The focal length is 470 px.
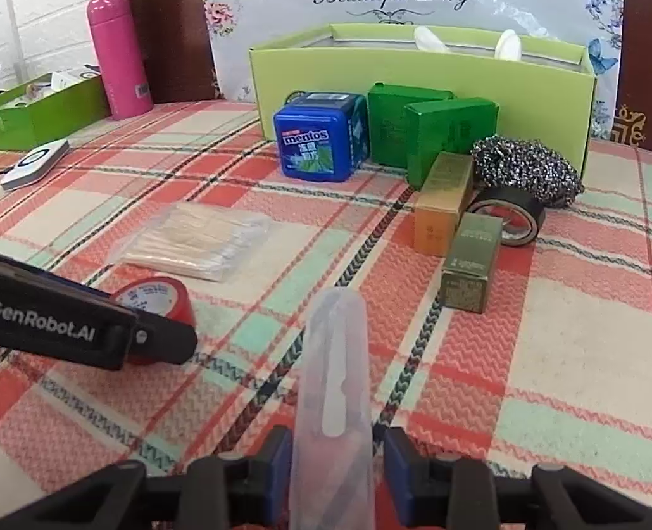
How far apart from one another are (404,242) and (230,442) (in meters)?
0.156

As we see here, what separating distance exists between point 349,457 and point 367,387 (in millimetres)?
30

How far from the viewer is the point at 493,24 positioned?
0.412m

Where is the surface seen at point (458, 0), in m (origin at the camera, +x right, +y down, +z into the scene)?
(0.132, -0.275, 0.415)

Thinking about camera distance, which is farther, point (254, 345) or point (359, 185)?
point (359, 185)

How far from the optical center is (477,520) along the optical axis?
66 mm

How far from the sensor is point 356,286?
243 mm

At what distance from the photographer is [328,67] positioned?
0.355 m

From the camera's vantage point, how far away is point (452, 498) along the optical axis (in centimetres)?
7.5

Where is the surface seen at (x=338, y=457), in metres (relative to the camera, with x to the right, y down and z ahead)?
(0.003, 0.052, 0.121)

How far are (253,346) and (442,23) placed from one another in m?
0.398

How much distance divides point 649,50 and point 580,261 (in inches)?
11.31

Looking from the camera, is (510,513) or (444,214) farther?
(444,214)

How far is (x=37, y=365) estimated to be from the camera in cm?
21.3

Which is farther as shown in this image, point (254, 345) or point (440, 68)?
point (440, 68)

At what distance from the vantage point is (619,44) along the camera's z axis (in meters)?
0.360

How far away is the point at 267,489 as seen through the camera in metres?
0.088

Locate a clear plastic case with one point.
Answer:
(333, 425)
